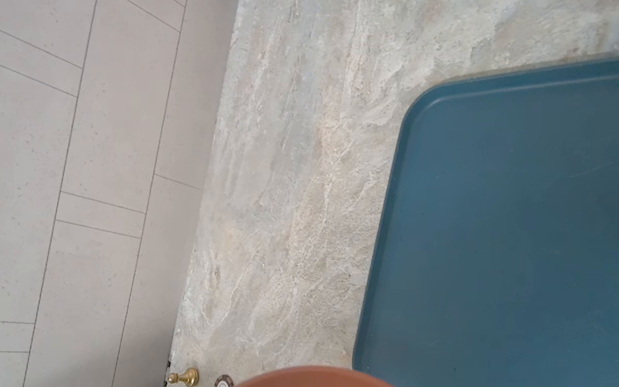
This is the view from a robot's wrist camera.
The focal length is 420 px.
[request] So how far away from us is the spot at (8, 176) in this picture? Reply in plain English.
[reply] Maybe 21.0 inches.
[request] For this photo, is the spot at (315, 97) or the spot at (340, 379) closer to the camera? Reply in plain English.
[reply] It's the spot at (340, 379).
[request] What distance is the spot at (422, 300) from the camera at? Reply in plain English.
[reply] 13.8 inches.
